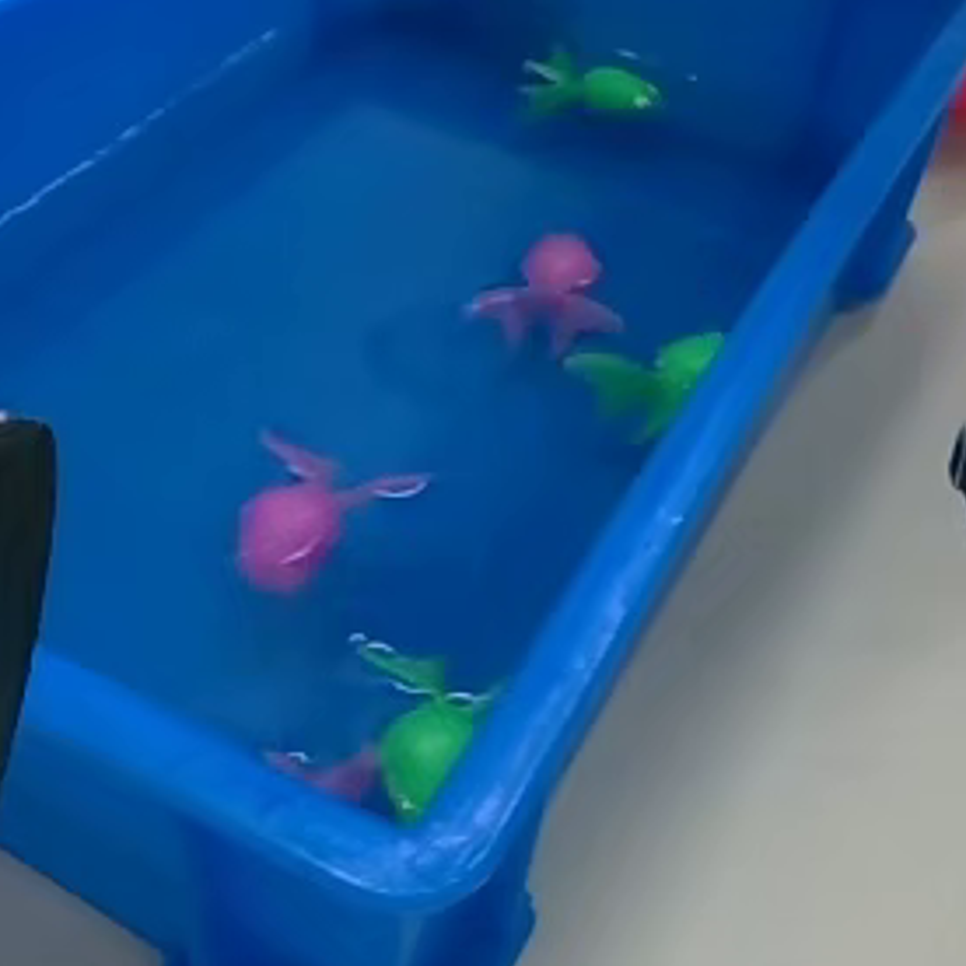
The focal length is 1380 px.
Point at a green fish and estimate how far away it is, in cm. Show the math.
Pixel: (607, 92)
Endpoints: (533, 82), (649, 82)
Size in pixels = 649 − 533 = 116 px
Real size ≈ 3.6 cm
Depth = focal length × real size ÷ size in pixels = 1380 × 3.6 ÷ 116 = 42.8 cm
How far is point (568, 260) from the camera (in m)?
0.346
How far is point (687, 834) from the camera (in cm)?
25.4
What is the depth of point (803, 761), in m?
0.268
